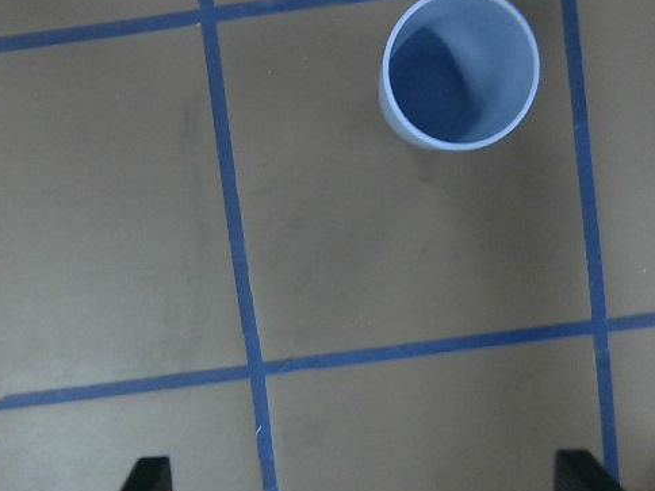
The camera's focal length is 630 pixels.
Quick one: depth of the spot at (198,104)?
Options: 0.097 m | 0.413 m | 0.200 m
0.413 m

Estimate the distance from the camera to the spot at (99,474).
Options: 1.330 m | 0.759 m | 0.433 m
0.433 m

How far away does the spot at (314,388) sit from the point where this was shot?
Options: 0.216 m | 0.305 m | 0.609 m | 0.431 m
0.431 m

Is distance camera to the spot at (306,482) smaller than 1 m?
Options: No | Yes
Yes

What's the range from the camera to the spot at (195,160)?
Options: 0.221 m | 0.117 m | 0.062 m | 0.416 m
0.416 m

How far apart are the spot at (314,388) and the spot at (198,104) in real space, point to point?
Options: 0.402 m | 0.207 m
0.207 m

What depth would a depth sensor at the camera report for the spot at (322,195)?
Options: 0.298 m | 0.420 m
0.420 m

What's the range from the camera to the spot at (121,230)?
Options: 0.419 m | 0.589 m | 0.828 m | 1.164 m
0.419 m

